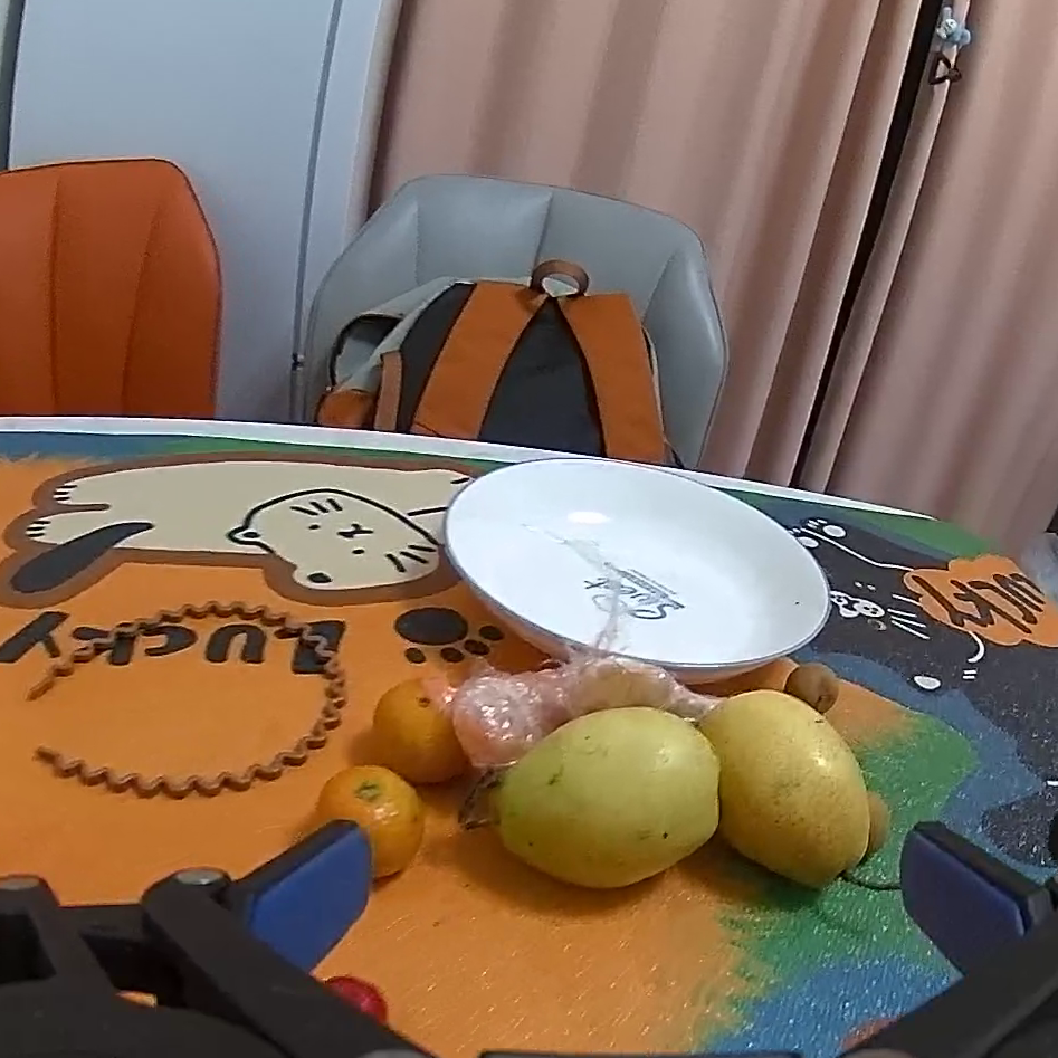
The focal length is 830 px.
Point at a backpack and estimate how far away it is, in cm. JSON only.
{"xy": [501, 362], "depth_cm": 80.6}
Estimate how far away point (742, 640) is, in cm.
43.8
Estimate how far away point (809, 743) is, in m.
0.302
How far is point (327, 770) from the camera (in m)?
0.313
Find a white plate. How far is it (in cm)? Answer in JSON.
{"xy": [717, 589], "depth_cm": 48.2}
